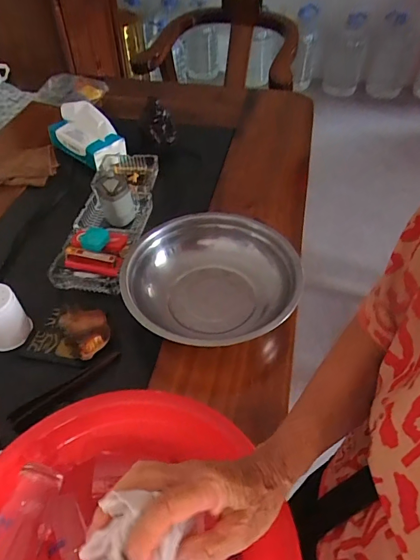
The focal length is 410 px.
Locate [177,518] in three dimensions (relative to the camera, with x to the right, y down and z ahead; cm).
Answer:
(-2.1, 15.4, 26.5)

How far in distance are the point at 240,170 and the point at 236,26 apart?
1042 millimetres

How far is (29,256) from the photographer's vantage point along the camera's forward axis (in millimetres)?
745

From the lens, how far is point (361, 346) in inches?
14.95

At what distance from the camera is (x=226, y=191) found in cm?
80.9

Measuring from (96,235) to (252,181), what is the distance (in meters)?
0.362

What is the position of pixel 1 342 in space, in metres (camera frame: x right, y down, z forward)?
(-0.304, 0.092, 0.602)

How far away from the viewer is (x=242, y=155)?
0.932 m

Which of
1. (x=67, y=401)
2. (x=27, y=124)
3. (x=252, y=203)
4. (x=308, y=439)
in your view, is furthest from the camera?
(x=27, y=124)

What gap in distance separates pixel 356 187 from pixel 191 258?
167.9 cm

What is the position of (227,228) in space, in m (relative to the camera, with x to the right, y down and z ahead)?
(0.029, -0.085, 0.674)

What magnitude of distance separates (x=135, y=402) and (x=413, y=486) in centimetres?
27.6

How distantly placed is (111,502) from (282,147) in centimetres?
87.4

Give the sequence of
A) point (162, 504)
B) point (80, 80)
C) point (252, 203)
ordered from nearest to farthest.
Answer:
point (162, 504) < point (252, 203) < point (80, 80)

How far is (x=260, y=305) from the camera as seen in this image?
0.615m

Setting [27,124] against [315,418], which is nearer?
[315,418]

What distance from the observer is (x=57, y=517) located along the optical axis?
40.7cm

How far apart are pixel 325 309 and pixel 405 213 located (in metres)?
0.997

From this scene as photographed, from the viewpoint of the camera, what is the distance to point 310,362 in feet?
4.254

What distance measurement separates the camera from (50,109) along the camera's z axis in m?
1.047

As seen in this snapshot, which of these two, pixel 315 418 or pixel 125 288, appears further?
pixel 125 288

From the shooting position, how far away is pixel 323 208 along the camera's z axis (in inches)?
80.03
